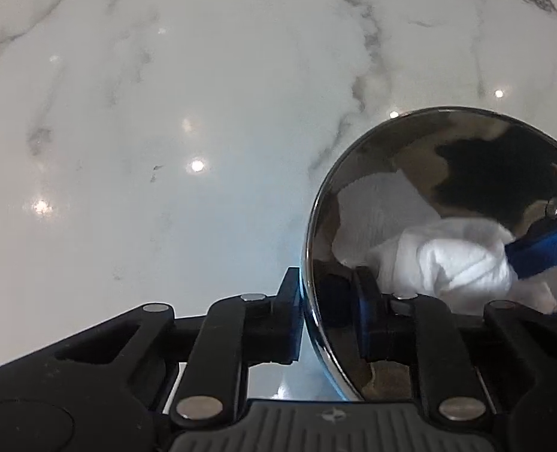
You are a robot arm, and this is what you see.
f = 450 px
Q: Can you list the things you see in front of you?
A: A shiny metal bowl with something soft and white in it, part of a blue object, and a white marble-patterned surface under my black gripper.
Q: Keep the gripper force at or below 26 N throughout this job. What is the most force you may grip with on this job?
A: 26 N
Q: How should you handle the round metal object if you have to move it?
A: Grip the rim firmly and keep it level
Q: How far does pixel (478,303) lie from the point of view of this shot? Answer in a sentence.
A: The camera sees pixel (478,303) at a depth of 0.136 metres.
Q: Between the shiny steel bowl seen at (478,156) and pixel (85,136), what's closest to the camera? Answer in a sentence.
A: Of the shiny steel bowl seen at (478,156) and pixel (85,136), the camera is closer to the shiny steel bowl seen at (478,156).
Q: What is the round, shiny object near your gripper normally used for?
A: Holding or mixing food
